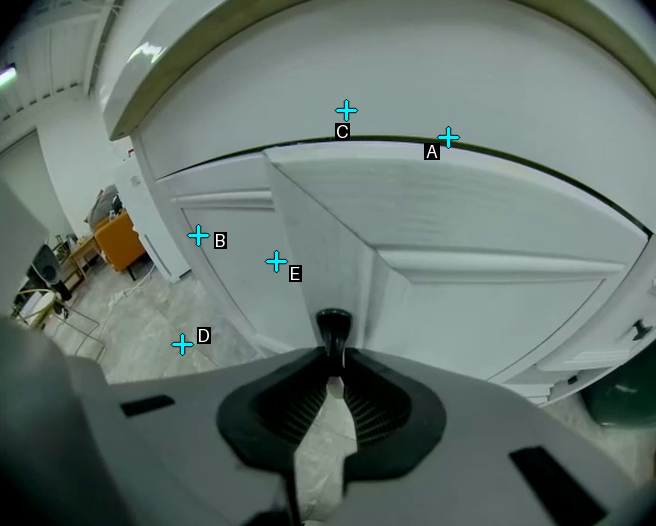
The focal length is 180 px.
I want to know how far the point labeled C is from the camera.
0.08 m.
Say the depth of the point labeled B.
0.24 m.
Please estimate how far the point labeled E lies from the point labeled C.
0.16 m.
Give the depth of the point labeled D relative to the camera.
0.67 m.
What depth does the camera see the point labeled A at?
0.07 m.
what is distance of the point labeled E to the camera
0.20 m.
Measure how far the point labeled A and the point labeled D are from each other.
1.08 m.
